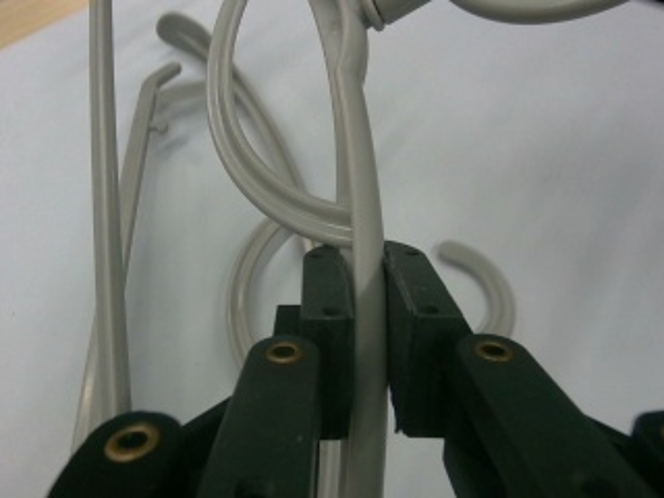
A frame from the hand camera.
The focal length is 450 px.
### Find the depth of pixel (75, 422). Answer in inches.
7.1 in.

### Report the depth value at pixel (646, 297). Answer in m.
0.227 m.

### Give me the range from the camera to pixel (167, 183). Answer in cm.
24.9 cm.

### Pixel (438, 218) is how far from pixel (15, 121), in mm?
258 mm.

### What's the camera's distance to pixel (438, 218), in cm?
24.7 cm.

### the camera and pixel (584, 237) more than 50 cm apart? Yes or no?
No.

